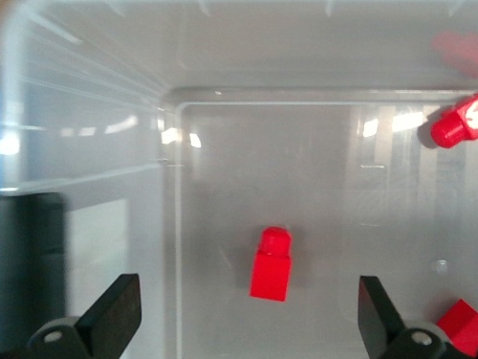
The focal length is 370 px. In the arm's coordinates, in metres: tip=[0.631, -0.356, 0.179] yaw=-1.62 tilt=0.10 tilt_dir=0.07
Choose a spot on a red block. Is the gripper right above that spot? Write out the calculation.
Red block: at (271, 264)
Where the gripper would land: (263, 231)
Error right in the image ≈ 0.007 m
Error up in the image ≈ -0.026 m
Image right, in the arm's axes = (cos(yaw), sin(yaw)) = (cos(-1.62), sin(-1.62)) = (-0.049, -0.999)
Image up, in the arm's axes = (-sin(yaw), cos(yaw)) = (0.999, -0.049)
Move = error right * image right + error up * image up = 0.007 * (-0.049, -0.999) + (-0.026) * (0.999, -0.049) = (-0.026, -0.006) m
New position = tip + move = (0.631, -0.356) + (-0.026, -0.006) = (0.605, -0.362) m
Length of the move = sqrt((-0.026)^2 + (-0.006)^2) = 0.027 m
Lined up (within 0.02 m)? 0.027 >= 0.02, so no
